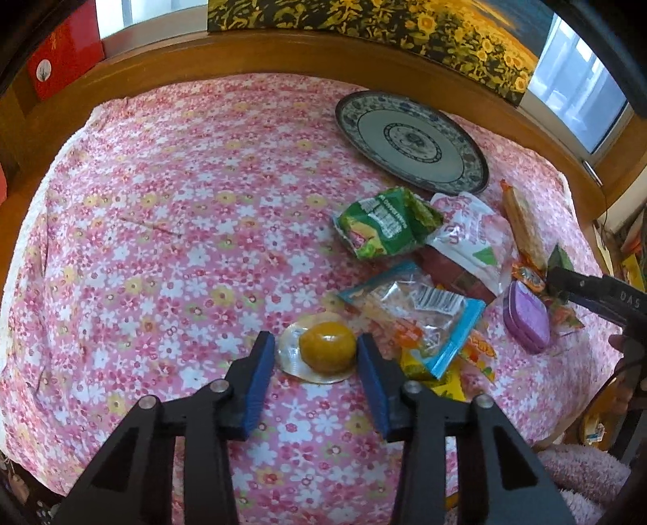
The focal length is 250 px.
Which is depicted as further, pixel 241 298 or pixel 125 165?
pixel 125 165

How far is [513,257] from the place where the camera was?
17.3cm

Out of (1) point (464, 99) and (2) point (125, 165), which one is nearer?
(2) point (125, 165)

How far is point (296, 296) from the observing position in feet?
0.436

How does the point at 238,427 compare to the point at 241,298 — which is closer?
the point at 238,427

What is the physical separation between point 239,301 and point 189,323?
2.9cm

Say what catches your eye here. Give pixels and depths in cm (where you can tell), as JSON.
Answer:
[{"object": "patterned plate", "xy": [407, 140], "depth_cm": 22.0}, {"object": "purple tin", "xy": [528, 318]}, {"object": "green packet", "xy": [383, 229], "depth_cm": 12.4}, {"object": "jelly cup", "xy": [328, 351], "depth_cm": 10.5}, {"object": "pink flowered cloth", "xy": [169, 227], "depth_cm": 13.6}]

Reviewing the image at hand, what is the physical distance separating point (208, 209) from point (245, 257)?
45 millimetres

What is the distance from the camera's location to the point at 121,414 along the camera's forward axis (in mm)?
79

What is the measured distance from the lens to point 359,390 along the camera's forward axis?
112mm

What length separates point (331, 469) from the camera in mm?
82

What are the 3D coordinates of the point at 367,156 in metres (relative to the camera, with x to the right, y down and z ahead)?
(0.044, -0.095, 0.180)

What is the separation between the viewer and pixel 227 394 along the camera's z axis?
0.070 meters

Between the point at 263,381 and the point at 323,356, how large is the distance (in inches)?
1.16

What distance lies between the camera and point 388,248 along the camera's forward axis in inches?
4.64

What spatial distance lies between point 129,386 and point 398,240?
0.158 m

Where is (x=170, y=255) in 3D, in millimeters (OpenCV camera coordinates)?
(-85, -12, 128)

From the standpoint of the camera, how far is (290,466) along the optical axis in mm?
81
